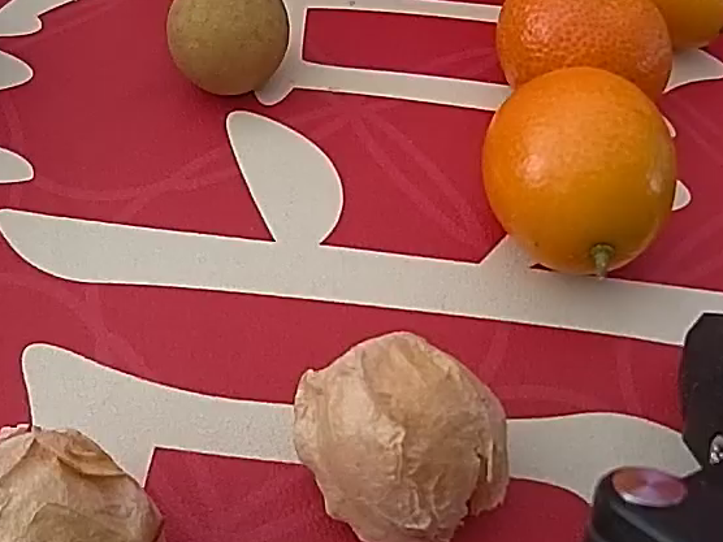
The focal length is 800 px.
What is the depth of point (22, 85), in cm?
17.4
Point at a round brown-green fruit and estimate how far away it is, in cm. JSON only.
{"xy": [226, 25], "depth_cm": 15.2}
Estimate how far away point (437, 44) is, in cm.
18.1
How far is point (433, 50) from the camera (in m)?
0.180
